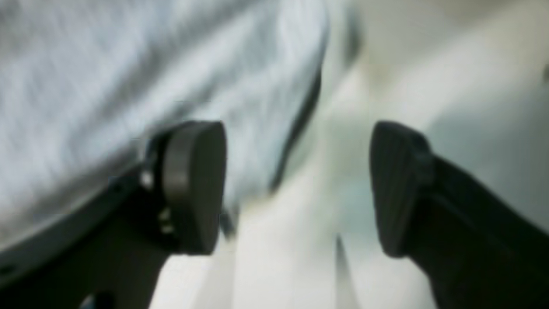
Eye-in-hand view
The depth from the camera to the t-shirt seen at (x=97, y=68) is 19.8 cm.
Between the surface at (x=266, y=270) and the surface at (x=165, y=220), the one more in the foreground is the surface at (x=165, y=220).
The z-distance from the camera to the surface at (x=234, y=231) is 18.1 cm.
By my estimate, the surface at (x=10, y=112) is 19.2 cm from the camera.
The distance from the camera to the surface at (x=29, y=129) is 19.0 cm.
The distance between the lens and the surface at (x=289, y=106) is 19.6 cm.
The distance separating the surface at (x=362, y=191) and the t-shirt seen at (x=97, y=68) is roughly 17.3 cm.
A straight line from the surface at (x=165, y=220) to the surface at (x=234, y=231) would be 9.8 cm long.
